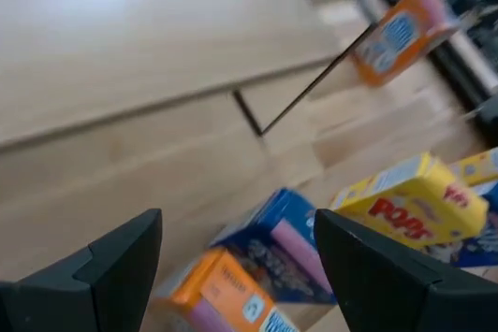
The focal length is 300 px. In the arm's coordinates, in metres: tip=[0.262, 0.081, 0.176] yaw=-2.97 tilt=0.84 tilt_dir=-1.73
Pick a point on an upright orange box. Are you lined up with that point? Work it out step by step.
Upright orange box: at (227, 295)
Going straight down, the gripper lands at: (154, 275)
Error right in the picture ≈ 0.021 m
Error up in the picture ≈ -0.021 m
Picture right, in the arm's axes = (cos(yaw), sin(yaw)) = (cos(-2.97), sin(-2.97)) = (-0.985, -0.171)
Picture up, in the arm's axes = (-sin(yaw), cos(yaw)) = (0.171, -0.985)
Move = error right * picture right + error up * picture up = 0.021 * (-0.985, -0.171) + (-0.021) * (0.171, -0.985) = (-0.024, 0.017) m
Target = tip + move = (0.262, 0.081) + (-0.024, 0.017) = (0.238, 0.098) m
Length of the move = sqrt((-0.024)^2 + 0.017^2) = 0.029 m
Lined up (within 0.02 m)? 0.029 >= 0.02, so no
